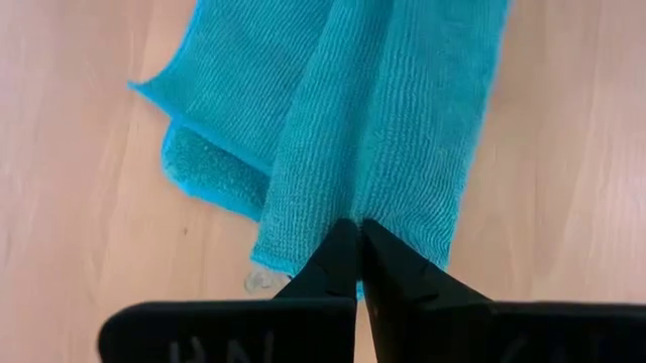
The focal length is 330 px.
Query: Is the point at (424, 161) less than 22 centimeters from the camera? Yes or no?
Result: Yes
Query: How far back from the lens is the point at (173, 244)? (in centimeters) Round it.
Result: Close to 15 centimeters.
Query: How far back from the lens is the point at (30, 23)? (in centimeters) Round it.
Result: About 16 centimeters from the camera.
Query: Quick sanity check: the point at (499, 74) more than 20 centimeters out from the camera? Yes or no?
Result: No
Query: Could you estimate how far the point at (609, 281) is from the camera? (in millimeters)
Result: The point at (609, 281) sits about 134 millimeters away.
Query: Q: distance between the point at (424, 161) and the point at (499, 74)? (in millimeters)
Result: 70 millimeters
